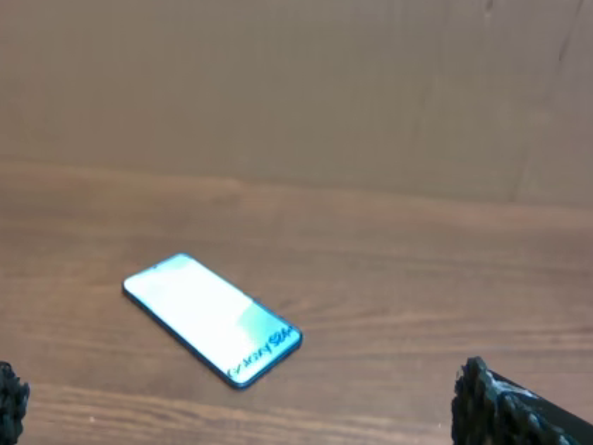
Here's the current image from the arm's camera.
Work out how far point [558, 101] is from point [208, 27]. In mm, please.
They're about 440mm apart.
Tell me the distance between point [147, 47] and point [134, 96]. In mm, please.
Just about 67mm.
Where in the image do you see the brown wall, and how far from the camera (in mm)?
[243, 69], 574mm
